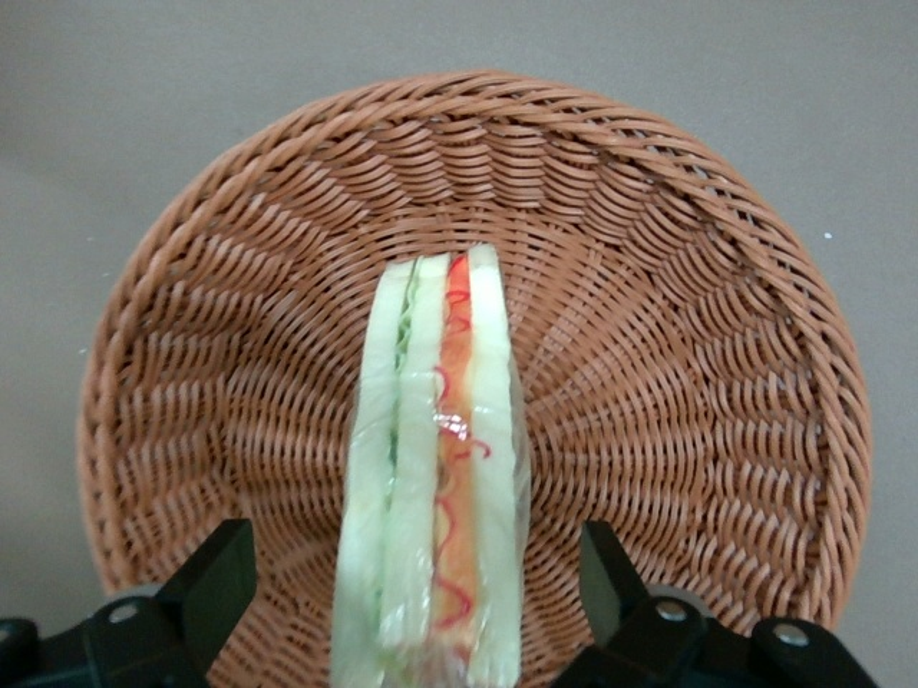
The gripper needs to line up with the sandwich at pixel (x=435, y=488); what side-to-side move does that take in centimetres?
right: 0.4 cm
